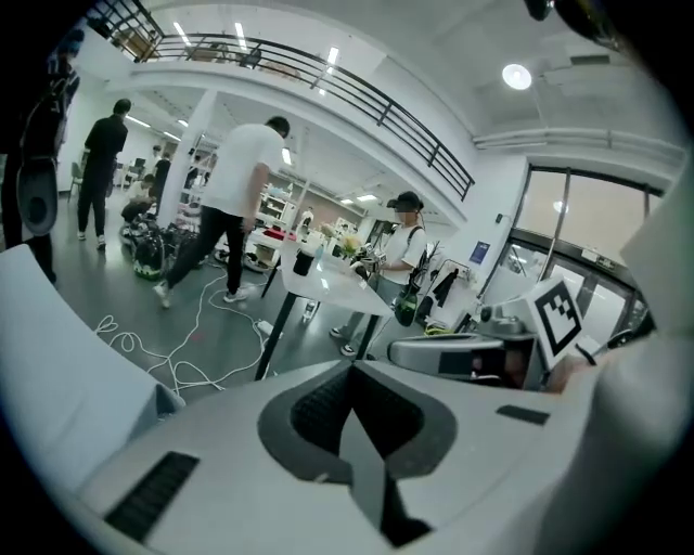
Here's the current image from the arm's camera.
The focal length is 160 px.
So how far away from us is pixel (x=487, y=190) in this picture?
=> approx. 113.7in
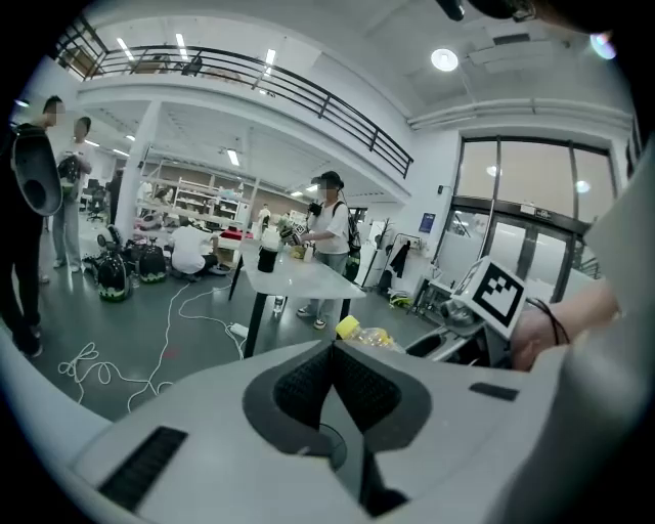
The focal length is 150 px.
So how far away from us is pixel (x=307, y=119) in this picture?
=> approx. 78.3in
